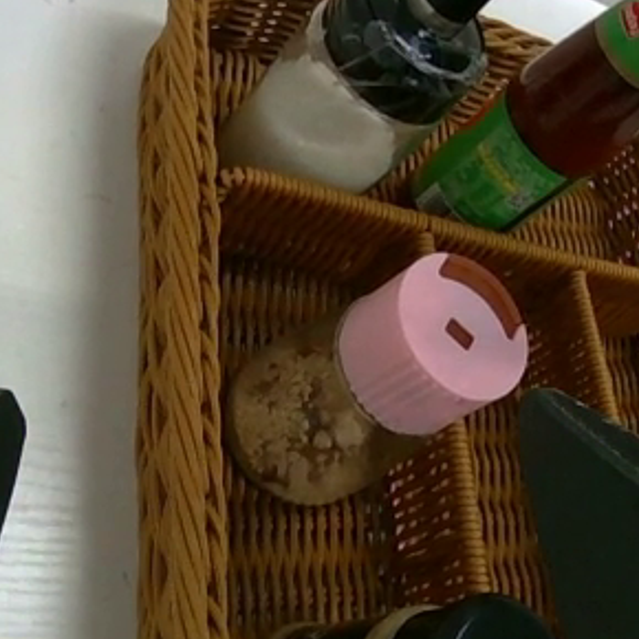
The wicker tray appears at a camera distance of 39.0 cm.
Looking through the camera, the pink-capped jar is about 26.2 cm away.
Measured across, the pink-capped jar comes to 4.8 cm.
